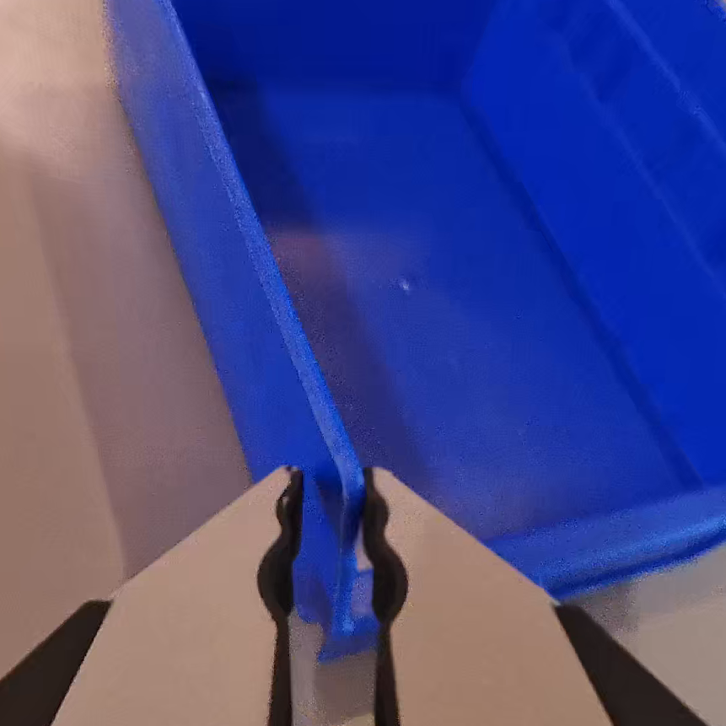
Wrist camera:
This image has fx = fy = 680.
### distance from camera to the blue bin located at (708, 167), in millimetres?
around 295 millimetres

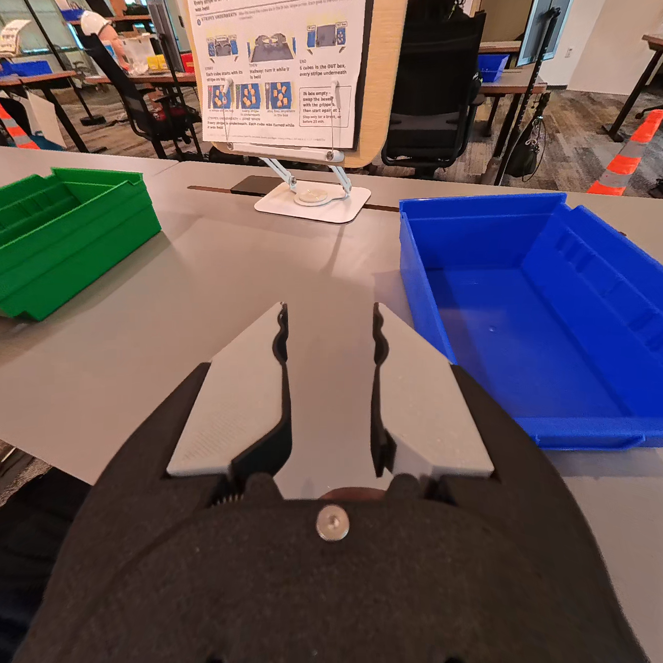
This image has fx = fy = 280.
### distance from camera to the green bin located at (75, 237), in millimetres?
around 406 millimetres

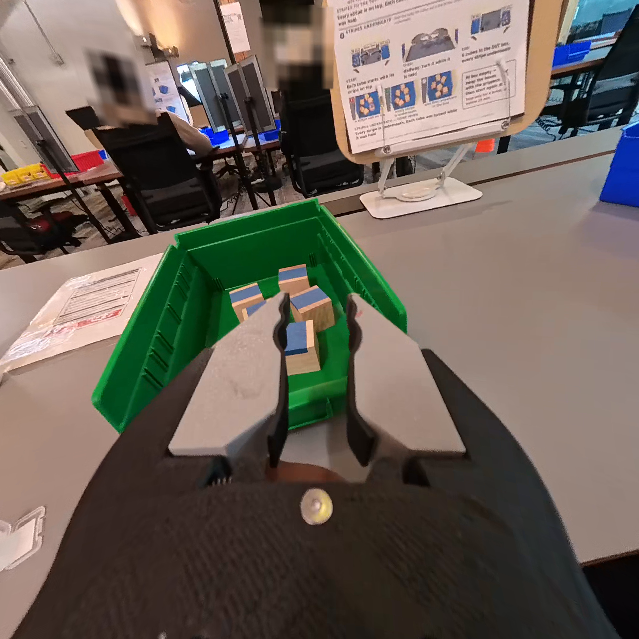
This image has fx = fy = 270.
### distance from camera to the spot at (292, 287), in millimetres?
around 355 millimetres

